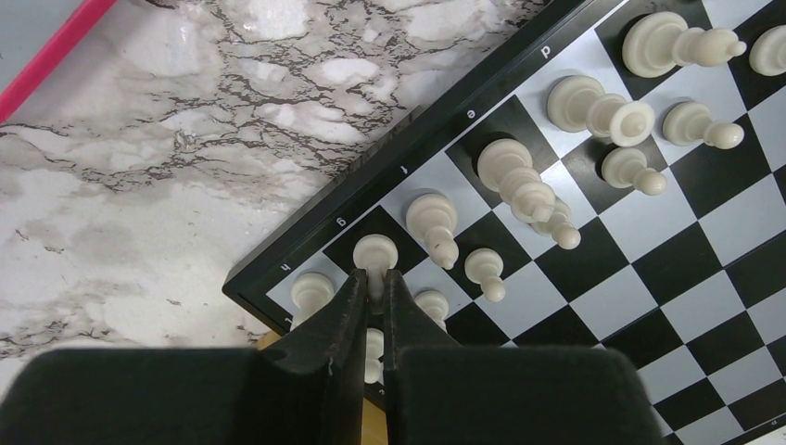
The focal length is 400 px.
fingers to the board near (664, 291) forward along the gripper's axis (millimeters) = 13
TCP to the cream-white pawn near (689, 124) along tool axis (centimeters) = 4
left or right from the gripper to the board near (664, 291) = right
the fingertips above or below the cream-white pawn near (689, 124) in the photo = below
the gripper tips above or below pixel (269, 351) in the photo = above
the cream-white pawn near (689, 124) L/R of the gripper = right
